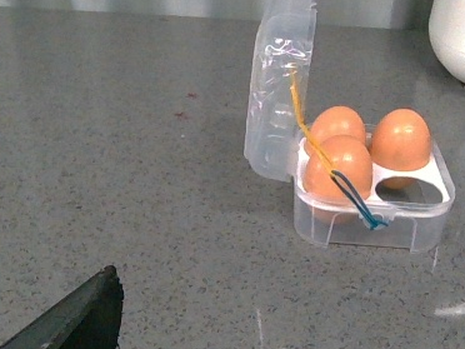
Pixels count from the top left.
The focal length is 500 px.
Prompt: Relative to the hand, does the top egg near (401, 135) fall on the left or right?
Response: right

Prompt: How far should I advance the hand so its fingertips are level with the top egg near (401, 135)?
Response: 226 mm

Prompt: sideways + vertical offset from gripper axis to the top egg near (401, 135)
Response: right by 72 mm; down by 71 mm

